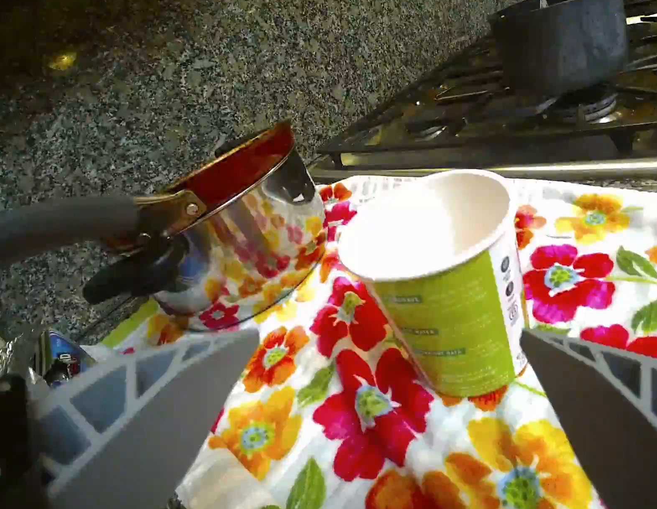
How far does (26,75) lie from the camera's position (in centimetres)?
44.1

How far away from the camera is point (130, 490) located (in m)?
0.07

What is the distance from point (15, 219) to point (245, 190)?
17.6 centimetres

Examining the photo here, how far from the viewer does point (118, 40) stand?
49.7 cm

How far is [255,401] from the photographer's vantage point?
27.8cm

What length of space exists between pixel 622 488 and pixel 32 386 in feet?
0.92

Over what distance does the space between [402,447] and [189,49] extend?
1.876 feet

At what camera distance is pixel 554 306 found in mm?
221

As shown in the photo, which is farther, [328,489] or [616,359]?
[328,489]

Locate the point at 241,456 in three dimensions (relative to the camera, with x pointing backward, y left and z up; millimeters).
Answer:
(-242, 52, -119)

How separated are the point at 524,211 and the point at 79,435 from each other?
31.4 centimetres

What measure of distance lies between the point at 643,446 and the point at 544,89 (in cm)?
43.7

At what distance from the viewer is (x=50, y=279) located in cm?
49.3

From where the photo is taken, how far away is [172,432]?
0.08 meters

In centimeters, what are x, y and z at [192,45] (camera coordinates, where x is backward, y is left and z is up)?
(-55.6, 19.7, 29.0)

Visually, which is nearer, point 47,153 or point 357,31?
point 47,153

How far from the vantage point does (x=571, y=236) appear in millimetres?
259

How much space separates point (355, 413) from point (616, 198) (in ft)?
0.76

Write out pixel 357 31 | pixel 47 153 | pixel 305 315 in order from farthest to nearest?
pixel 357 31
pixel 47 153
pixel 305 315

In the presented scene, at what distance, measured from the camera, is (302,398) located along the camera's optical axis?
25.8 cm

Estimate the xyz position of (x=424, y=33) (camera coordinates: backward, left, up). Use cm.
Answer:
(-83.5, -20.5, 48.7)

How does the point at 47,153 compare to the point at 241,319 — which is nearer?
the point at 241,319

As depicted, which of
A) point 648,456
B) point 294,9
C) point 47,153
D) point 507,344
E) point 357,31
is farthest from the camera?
point 357,31
